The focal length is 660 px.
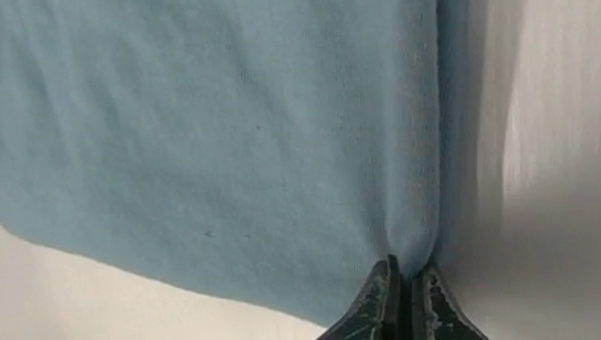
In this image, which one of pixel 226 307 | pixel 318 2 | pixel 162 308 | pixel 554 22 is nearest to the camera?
pixel 554 22

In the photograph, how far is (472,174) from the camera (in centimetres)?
13.4

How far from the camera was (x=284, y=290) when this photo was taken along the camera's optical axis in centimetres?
18.0

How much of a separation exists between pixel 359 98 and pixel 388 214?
0.086 feet

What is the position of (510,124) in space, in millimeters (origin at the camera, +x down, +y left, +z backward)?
(-9, -41, -124)

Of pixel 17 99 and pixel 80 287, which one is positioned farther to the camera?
pixel 80 287

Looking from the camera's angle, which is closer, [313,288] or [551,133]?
[551,133]

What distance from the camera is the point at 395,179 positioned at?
0.14 meters

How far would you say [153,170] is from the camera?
7.91 inches

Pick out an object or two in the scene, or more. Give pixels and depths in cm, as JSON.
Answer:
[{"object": "cloth", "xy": [238, 41], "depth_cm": 16.5}]

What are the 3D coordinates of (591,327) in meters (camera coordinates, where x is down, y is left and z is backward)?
(0.032, -0.058, -0.124)

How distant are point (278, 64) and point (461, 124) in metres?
0.05

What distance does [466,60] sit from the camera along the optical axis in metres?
0.13

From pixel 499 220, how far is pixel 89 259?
0.17 meters

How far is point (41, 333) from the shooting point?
30.9cm

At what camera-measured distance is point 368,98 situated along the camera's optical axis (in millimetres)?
142

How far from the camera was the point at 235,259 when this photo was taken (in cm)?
18.9
